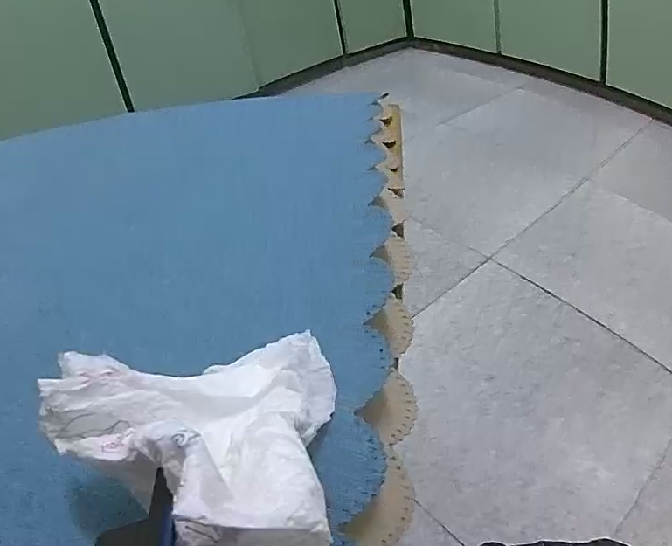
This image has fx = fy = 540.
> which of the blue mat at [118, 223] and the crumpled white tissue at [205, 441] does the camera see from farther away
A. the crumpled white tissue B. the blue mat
B.
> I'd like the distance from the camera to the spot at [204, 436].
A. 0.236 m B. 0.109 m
B.
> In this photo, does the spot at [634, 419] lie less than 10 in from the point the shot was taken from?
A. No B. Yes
A.
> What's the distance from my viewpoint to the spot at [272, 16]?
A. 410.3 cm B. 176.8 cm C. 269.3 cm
B.
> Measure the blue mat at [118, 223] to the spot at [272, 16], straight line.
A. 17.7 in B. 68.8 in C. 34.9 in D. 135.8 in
B.
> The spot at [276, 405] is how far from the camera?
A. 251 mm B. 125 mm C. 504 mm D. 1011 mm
B.
